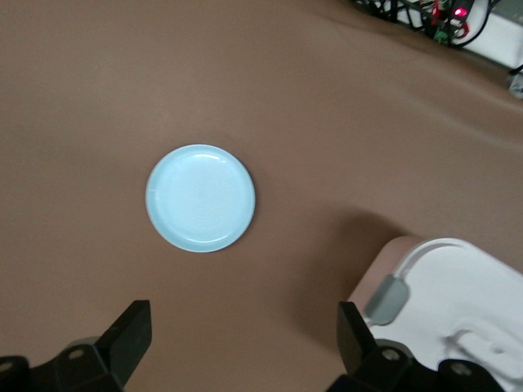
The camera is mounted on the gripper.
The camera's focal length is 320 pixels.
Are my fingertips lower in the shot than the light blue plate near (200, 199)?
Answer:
Yes.
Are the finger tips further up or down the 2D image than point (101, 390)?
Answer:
In the 2D image, the finger tips appear further up.
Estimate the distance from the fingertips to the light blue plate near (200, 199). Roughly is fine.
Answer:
41 centimetres, roughly.
